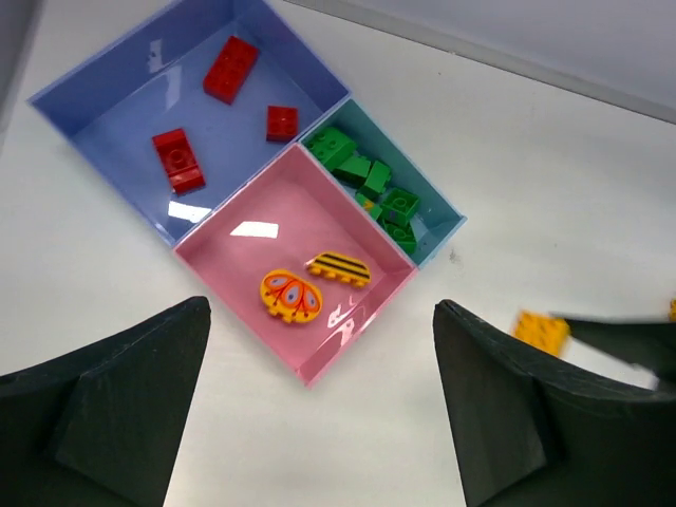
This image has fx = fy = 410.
**Question:** If this shot were displayed mirrored, like a selfie preview, is the green brick at pixel (x=399, y=205) on the left or right of the yellow brick at pixel (x=541, y=332)?
**Answer:** Right.

**Question:** Would the yellow brick at pixel (x=541, y=332) have a bigger row number than the green brick at pixel (x=399, y=205) in an image array where row 0 is the top?
**Answer:** Yes.

**Question:** For the yellow brick at pixel (x=541, y=332) to come late in a sideways sweep across the picture, which side should the sweep start on, right or left?
**Answer:** Left.

**Question:** Suppose a laser rangefinder on the camera measures both. Which reflection returns later, the green brick at pixel (x=399, y=205) or the yellow brick at pixel (x=541, y=332)?
**Answer:** The green brick.

**Question:** At a constant speed, which of the yellow brick at pixel (x=541, y=332) or the green brick at pixel (x=399, y=205) would the camera reach later if heading straight for it?
**Answer:** The green brick.

**Question:** If a tag for the gripper must sit beside it facing the green brick at pixel (x=399, y=205), should it go on the gripper's left or right side?
**Answer:** Right.

